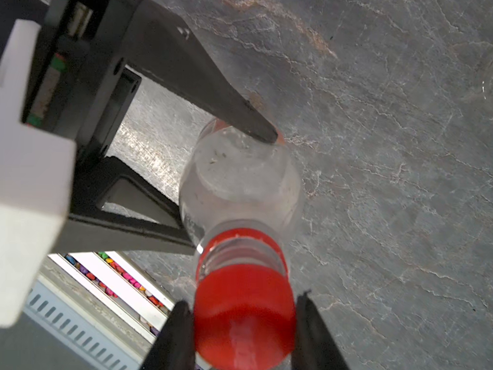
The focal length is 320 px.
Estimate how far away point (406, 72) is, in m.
0.316
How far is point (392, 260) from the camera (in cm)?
36.2
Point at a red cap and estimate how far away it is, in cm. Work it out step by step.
Position in the image: (244, 297)
Endpoints: (194, 319), (294, 319)
Apparent size = 294 - 194 = 100 px
True size ≈ 2.8 cm
Distance from the camera = focal length * true size / apparent size = 320 * 2.8 / 100 = 9.0 cm
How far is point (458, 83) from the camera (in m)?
0.319
